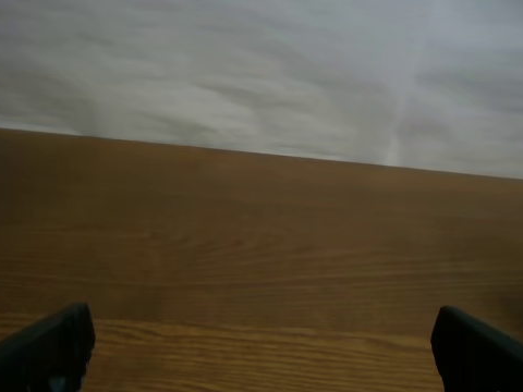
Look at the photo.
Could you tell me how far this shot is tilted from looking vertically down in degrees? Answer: 60
